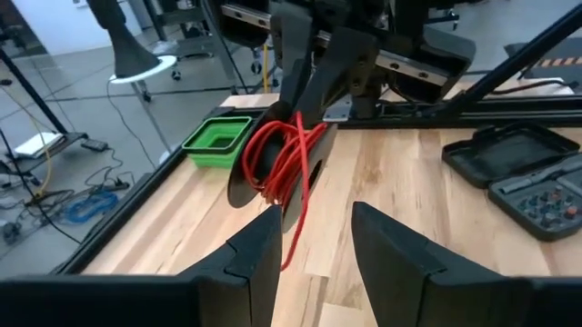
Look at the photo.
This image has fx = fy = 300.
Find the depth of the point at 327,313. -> 0.31 m or so.
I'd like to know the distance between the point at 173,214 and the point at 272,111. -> About 0.39 m apart.
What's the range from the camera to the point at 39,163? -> 2.21 m or so.
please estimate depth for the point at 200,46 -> Approximately 2.94 m.
